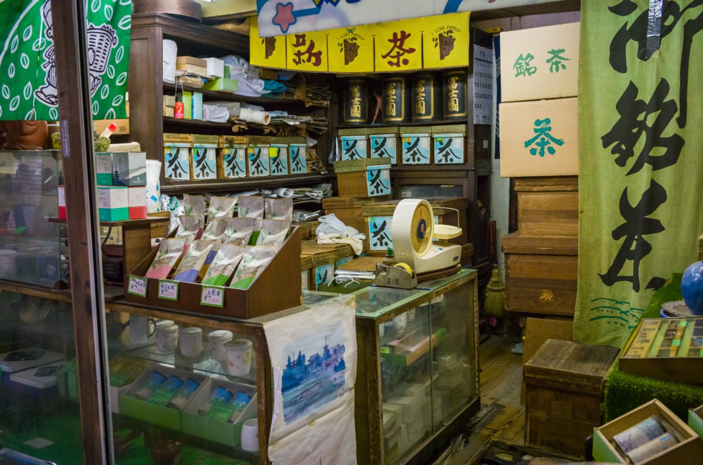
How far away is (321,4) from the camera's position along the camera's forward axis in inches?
111

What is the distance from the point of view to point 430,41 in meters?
5.70

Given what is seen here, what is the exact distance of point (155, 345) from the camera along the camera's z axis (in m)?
2.79

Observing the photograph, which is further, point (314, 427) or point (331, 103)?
point (331, 103)

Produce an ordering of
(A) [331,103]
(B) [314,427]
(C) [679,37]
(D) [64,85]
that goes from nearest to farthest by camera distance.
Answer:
(D) [64,85]
(B) [314,427]
(C) [679,37]
(A) [331,103]

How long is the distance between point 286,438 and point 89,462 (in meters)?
0.70

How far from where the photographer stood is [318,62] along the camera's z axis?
579 cm

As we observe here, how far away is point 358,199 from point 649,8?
301 centimetres

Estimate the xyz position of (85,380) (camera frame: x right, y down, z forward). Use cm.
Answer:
(-84, 47, 200)

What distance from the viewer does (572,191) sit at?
384 cm

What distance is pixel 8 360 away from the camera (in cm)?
299

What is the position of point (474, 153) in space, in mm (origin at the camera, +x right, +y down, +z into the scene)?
(1181, -754, 6086)

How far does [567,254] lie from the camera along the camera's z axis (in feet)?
12.7

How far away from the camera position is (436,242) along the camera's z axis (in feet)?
13.5

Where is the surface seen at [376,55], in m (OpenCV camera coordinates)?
(0.23, -1.63, 5.84)

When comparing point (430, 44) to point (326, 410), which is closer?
point (326, 410)

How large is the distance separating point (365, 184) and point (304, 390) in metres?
3.52

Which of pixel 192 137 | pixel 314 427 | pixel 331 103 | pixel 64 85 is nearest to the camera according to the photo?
pixel 64 85

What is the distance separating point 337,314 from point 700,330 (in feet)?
4.35

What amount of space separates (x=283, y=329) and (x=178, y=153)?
3.00 meters

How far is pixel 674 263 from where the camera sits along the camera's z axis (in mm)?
3350

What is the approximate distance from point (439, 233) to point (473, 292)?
417 millimetres

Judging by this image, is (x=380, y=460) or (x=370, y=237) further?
(x=370, y=237)
